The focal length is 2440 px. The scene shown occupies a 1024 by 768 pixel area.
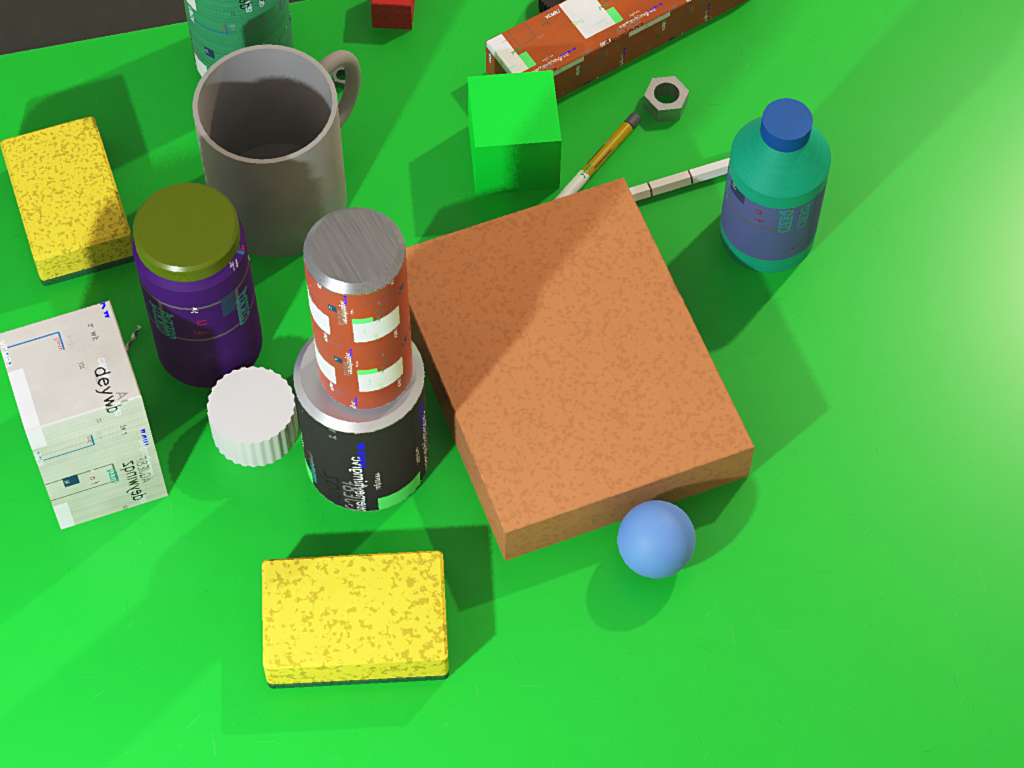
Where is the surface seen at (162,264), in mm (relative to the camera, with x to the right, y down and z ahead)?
(-197, -67, 1377)

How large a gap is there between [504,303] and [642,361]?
92 mm

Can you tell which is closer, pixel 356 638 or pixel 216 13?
pixel 356 638

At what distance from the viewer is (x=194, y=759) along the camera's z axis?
54.47 inches

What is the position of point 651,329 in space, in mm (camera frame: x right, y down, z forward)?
(84, -33, 1473)

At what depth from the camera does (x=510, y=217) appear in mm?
1511

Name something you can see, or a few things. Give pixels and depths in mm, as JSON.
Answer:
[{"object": "pen", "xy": [601, 155], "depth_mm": 1572}, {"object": "can", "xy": [359, 307], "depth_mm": 1264}]

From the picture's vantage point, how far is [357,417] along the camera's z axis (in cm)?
136.5

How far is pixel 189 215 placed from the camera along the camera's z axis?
1392 mm

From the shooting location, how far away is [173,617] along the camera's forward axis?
1.43 m

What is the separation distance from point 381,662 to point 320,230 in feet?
0.86

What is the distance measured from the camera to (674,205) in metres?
1.56

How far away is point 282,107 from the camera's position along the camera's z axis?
154.4cm

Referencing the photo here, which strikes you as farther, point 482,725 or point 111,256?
point 111,256

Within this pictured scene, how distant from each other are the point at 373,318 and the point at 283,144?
335 millimetres

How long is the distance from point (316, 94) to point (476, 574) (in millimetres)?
317

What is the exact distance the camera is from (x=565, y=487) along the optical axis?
1.42 metres

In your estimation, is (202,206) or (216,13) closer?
(202,206)
